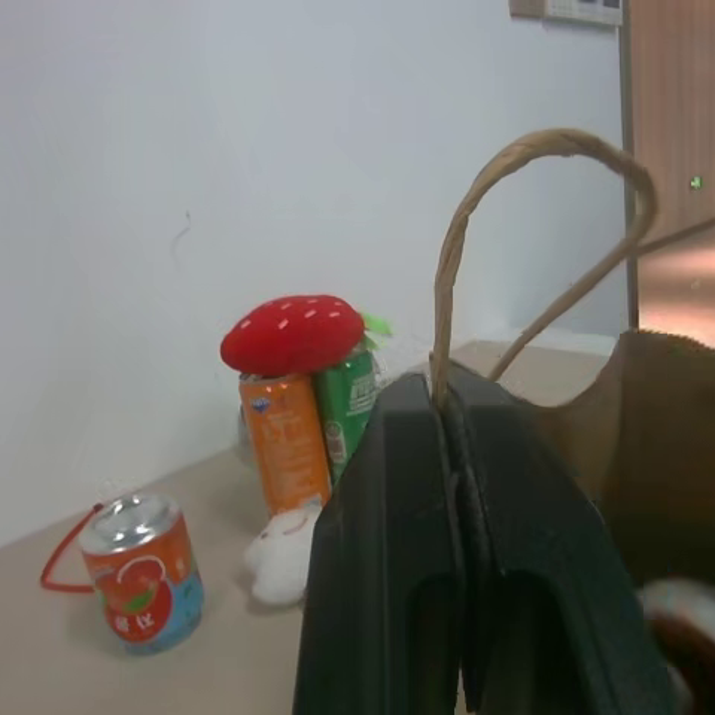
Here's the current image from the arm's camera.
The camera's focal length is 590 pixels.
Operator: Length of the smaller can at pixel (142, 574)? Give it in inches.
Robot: about 4.2 in
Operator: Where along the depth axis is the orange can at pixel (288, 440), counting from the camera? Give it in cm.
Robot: about 47.1 cm
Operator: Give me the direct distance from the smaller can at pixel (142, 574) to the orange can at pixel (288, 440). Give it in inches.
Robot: about 5.7 in
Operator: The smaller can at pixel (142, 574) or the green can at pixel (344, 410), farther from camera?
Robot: the green can
